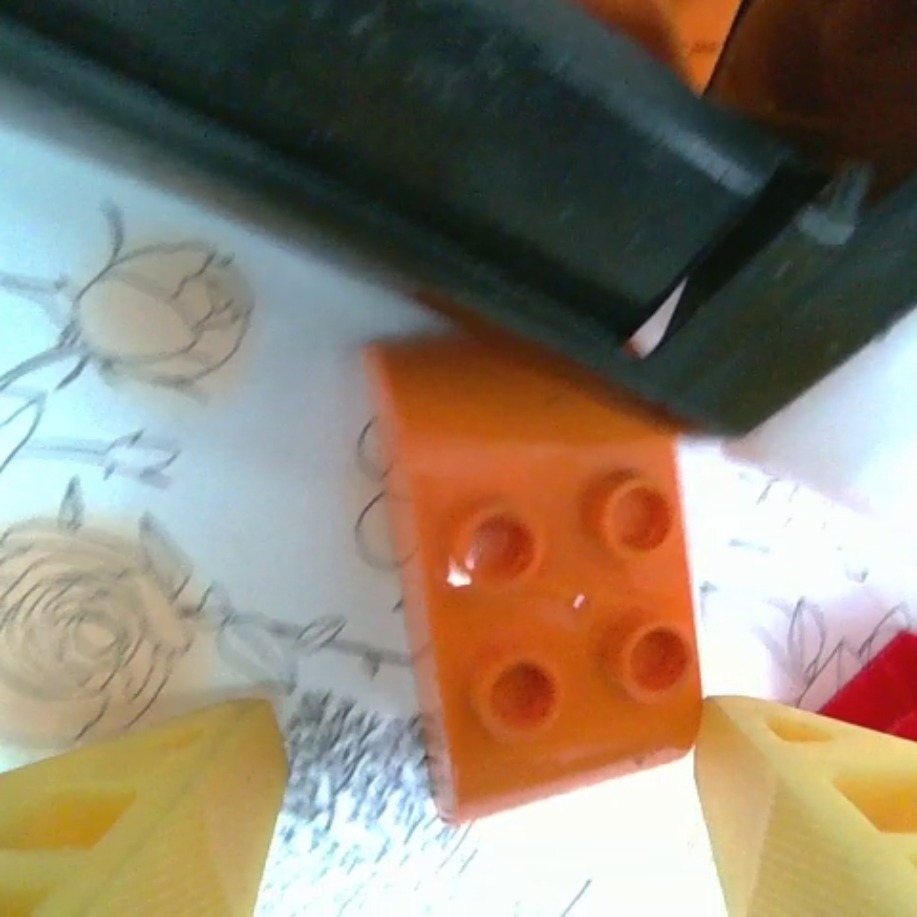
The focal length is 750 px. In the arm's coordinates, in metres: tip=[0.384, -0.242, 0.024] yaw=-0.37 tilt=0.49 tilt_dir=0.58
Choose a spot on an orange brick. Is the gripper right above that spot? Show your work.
Orange brick: pixel (533, 511)
Spot straight below the gripper: (485, 731)
Gap right in the picture: about 0.004 m
Gap up in the picture: about 0.028 m
Picture right, in the arm's axes = (cos(yaw), sin(yaw)) = (cos(-0.37), sin(-0.37)) = (0.932, -0.362)
Picture up, in the arm's axes = (-sin(yaw), cos(yaw)) = (0.362, 0.932)
Move = gap right * picture right + gap up * picture up = 0.004 * (0.932, -0.362) + 0.028 * (0.362, 0.932) = (0.014, 0.025) m
Target = tip + move = (0.384, -0.242) + (0.014, 0.025) = (0.398, -0.217) m
Distance to move = sqrt(0.014^2 + 0.025^2) = 0.029 m
Lined up (within 0.02 m)? 0.029 >= 0.02, so no
